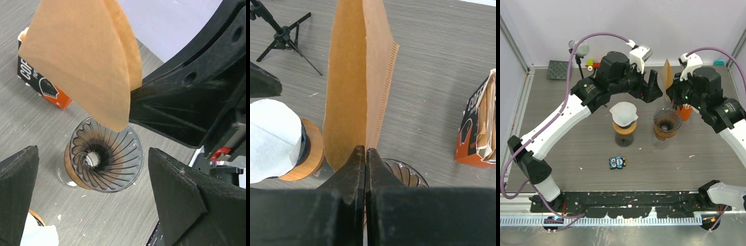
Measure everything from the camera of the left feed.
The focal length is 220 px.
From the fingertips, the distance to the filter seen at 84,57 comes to 0.061 m.
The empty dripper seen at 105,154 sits 0.222 m from the gripper's fingertips.
